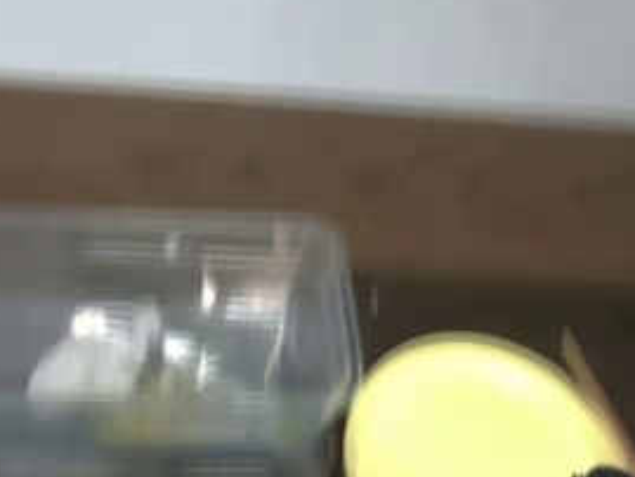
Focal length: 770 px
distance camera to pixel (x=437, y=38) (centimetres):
70.8
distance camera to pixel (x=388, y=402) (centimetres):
53.4
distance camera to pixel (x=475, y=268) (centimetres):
64.1
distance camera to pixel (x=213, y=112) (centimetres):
71.7
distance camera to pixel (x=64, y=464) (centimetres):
46.9
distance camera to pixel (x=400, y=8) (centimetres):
68.2
